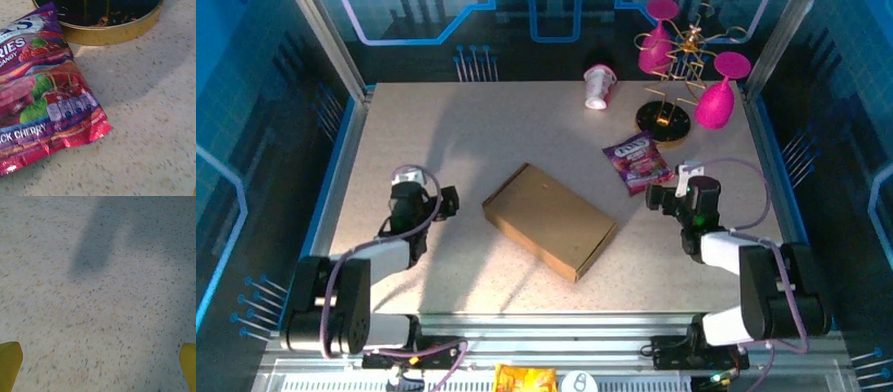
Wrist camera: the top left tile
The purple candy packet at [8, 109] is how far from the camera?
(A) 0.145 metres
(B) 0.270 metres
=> A
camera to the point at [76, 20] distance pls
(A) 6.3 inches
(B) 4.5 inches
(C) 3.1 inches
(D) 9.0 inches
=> D
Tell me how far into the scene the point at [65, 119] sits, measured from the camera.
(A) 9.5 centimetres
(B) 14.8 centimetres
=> B
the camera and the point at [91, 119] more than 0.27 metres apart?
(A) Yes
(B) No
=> B
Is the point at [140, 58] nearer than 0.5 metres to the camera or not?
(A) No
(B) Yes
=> B
